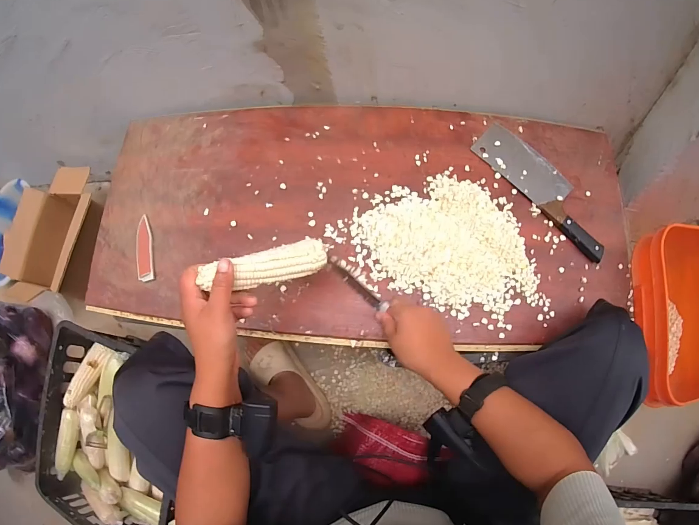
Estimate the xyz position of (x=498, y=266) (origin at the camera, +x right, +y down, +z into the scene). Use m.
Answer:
(0.227, 0.008, 0.535)

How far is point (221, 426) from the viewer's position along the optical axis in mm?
339

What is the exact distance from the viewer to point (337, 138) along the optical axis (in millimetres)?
602

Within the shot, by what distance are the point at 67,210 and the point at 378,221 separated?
0.78 metres

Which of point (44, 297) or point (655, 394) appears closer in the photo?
point (655, 394)

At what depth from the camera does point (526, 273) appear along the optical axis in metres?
0.53

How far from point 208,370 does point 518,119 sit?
2.087 ft

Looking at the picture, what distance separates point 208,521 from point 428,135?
0.63 metres

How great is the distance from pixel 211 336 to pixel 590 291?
56.5 cm

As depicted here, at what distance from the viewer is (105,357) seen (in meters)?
0.67

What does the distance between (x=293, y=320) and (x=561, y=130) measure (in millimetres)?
590

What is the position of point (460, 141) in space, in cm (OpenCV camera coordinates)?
(19.1, -20.1, 59.0)

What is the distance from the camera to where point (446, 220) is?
54.6cm

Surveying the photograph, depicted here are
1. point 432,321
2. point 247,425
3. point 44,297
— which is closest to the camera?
point 247,425

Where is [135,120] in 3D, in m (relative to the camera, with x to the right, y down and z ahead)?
(-0.451, -0.304, 0.658)

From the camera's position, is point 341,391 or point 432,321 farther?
point 341,391

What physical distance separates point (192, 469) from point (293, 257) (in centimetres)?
26.6

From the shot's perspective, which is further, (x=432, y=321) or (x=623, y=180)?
(x=623, y=180)

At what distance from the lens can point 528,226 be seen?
21.80 inches

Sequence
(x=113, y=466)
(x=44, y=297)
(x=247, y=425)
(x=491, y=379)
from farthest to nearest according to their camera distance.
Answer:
(x=44, y=297), (x=113, y=466), (x=491, y=379), (x=247, y=425)

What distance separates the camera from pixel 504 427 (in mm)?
348

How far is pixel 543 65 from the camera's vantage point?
1.611ft

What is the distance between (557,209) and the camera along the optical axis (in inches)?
21.46
